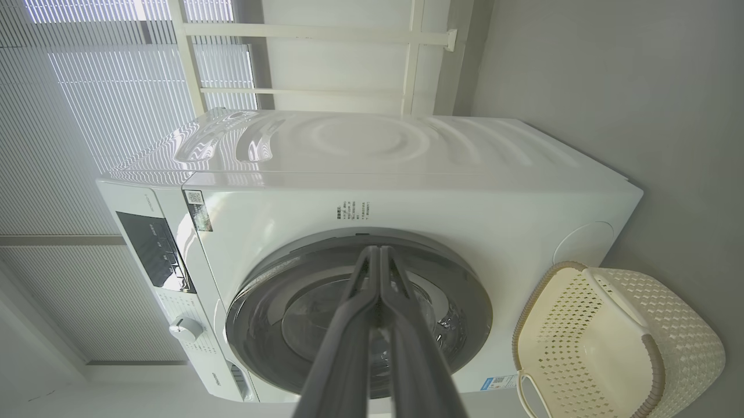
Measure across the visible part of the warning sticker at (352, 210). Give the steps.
Real size: about 4.9 cm
Edge pixels: (336, 210), (369, 210)
Size in pixels = 369 - 336 = 33 px
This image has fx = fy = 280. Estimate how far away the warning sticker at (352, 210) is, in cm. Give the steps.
Depth = focal length * real size / size in pixels = 280 * 4.9 / 33 = 41.6 cm
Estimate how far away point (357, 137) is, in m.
0.610
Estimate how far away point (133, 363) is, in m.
2.019
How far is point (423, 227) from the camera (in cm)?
44.2
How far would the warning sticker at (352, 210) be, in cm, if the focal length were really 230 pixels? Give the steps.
Depth = focal length * real size / size in pixels = 230 * 4.9 / 33 = 34.2 cm
